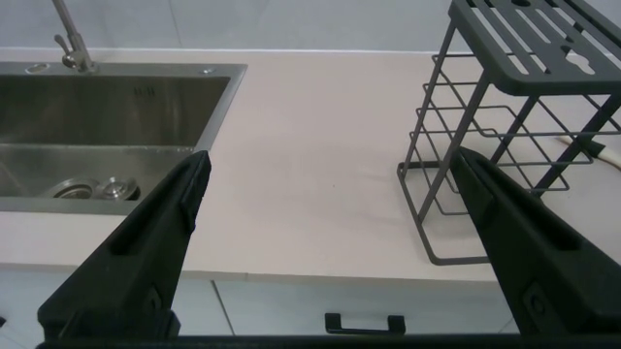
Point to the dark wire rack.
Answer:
(505, 126)

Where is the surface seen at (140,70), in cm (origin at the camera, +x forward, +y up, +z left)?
(62.3, 22.3, 33.0)

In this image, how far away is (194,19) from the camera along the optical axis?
2.177 ft

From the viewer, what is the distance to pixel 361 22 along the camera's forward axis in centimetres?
65.2

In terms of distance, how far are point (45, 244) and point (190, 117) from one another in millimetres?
377

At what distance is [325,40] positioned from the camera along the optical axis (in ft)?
2.236

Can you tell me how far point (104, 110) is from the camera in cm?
64.5

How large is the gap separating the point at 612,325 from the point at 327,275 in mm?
260

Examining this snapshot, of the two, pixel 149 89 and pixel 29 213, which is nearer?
pixel 29 213

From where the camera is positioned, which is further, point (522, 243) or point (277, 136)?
point (277, 136)

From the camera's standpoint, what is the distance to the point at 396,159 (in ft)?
1.412

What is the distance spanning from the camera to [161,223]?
0.291 ft

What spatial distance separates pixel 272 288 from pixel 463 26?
29.9 centimetres

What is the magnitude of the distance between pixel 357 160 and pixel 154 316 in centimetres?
36.6

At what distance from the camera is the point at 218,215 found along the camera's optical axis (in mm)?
352

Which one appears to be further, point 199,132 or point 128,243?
point 199,132

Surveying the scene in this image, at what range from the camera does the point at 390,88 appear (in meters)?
0.563

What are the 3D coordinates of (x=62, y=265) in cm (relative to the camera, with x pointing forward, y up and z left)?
(30.8, -8.0, 23.8)
